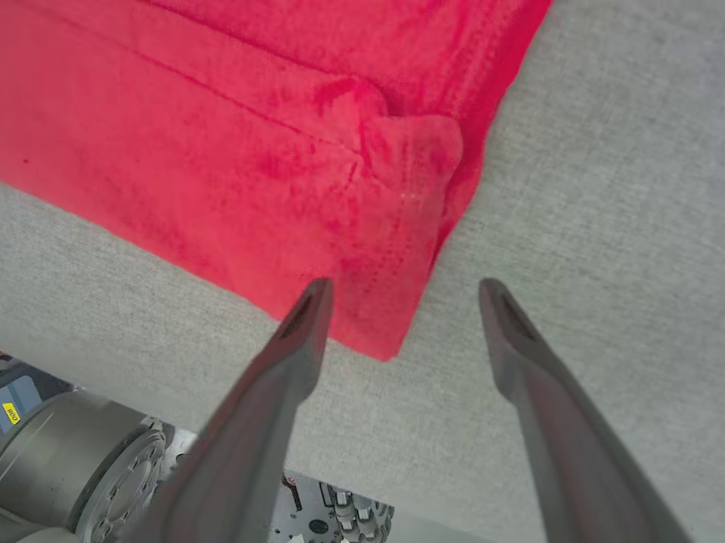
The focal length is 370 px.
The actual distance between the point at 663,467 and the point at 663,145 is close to 135 mm.
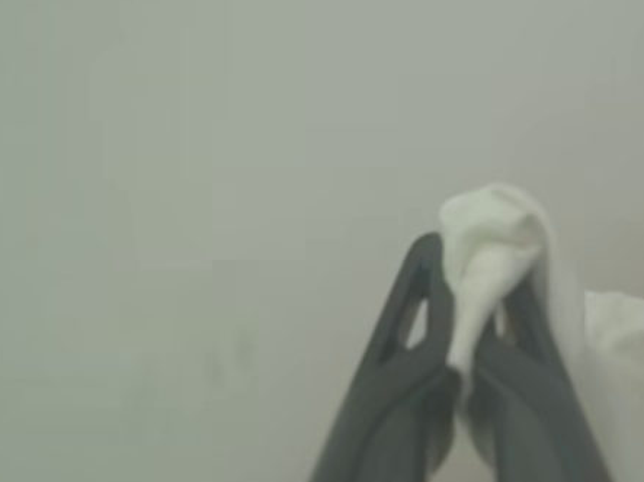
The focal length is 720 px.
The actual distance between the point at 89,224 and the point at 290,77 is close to 95 mm.
